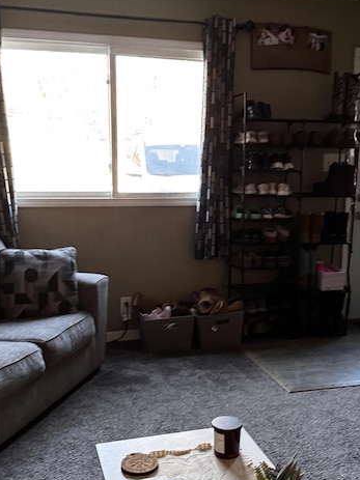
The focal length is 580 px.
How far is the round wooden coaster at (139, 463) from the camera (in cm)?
176.5
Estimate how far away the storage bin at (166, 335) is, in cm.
389.5
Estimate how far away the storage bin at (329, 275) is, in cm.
420.3
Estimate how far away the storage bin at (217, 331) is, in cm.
399.6
